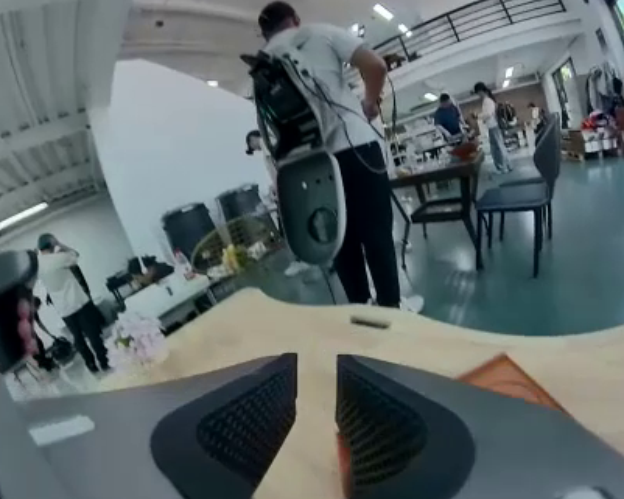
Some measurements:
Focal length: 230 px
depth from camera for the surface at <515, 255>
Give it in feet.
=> 3.3 feet
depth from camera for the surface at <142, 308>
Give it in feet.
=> 3.3 feet
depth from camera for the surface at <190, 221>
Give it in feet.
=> 7.0 feet
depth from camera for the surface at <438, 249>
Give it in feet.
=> 4.7 feet
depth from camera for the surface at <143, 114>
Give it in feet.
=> 6.3 feet
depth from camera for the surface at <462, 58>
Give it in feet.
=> 9.2 feet
